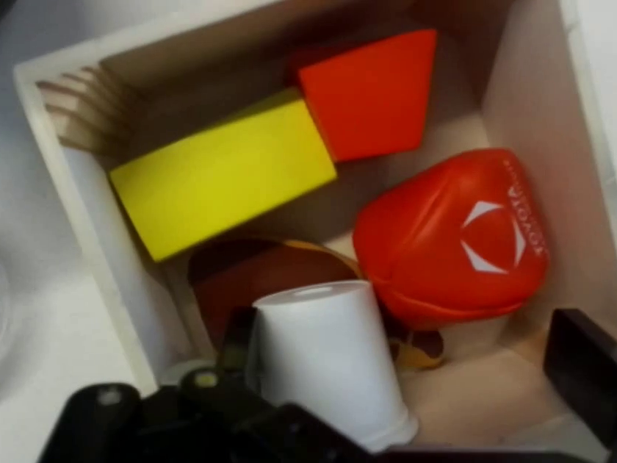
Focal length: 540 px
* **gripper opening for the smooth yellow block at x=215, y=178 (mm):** 28
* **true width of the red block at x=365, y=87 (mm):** 34
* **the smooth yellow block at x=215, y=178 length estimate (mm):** 59
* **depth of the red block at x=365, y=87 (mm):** 150
